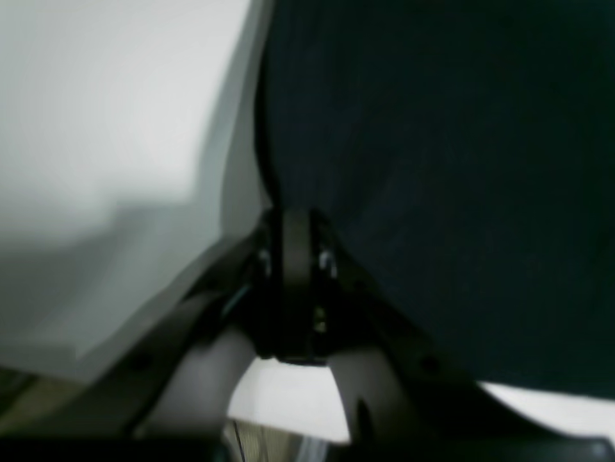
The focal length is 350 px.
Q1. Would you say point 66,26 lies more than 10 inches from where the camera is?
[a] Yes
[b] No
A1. b

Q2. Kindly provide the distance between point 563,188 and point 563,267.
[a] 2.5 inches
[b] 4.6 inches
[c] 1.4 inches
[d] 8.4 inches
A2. c

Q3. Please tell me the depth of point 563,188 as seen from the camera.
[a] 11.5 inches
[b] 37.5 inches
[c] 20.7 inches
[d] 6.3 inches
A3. d

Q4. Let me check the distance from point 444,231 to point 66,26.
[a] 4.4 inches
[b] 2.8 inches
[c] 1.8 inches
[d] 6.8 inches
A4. d

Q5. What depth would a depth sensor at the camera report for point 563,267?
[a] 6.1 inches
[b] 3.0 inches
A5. a

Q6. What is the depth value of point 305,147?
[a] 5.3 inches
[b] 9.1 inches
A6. a

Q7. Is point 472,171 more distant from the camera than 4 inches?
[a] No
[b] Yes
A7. b

